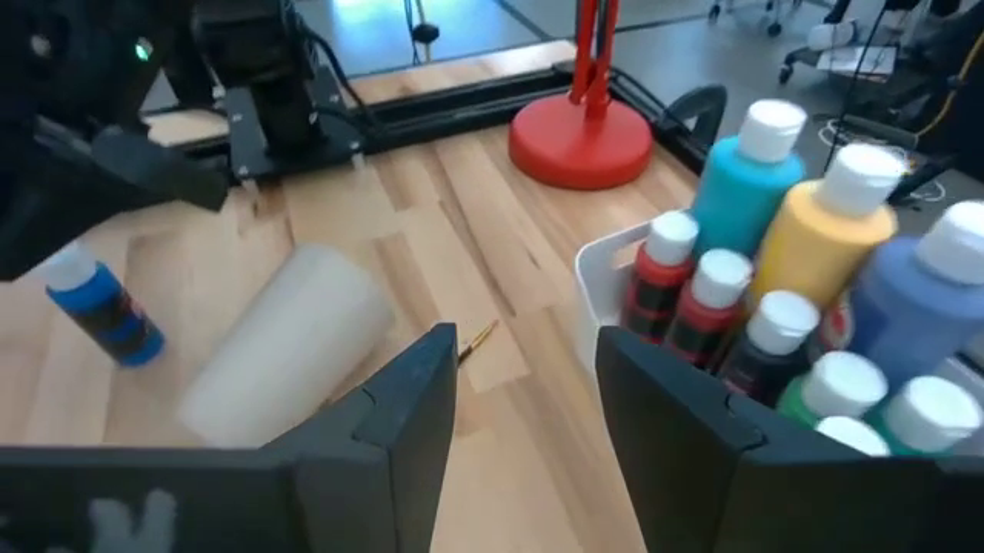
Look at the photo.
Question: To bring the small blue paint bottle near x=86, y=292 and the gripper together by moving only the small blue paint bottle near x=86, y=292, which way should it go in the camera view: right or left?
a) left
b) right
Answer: b

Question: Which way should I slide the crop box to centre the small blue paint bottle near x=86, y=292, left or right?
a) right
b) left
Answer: b

